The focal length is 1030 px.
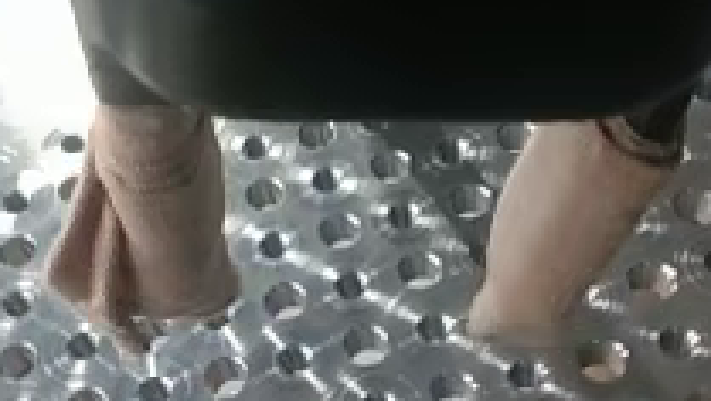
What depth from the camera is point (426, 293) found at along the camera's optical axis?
207 millimetres

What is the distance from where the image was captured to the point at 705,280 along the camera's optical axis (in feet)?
0.66

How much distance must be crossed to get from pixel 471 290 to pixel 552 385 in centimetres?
2.5

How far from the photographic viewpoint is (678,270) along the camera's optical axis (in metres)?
0.20

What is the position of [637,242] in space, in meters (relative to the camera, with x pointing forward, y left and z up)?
(0.208, -0.056, -0.008)

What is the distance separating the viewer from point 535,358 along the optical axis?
0.642 feet

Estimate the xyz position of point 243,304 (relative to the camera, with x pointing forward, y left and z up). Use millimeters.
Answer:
(211, 23, -21)

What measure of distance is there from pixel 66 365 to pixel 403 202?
78 mm

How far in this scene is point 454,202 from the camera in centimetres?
21.9

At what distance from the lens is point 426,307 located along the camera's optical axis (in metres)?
0.20

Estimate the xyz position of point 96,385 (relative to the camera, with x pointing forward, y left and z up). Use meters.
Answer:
(0.203, 0.052, -0.037)

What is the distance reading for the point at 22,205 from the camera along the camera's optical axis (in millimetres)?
233

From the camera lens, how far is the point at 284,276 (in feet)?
0.70

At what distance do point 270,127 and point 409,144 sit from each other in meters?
0.03

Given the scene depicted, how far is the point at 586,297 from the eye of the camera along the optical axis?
202mm

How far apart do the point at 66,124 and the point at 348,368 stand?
9.8cm

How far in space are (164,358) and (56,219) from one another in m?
0.05
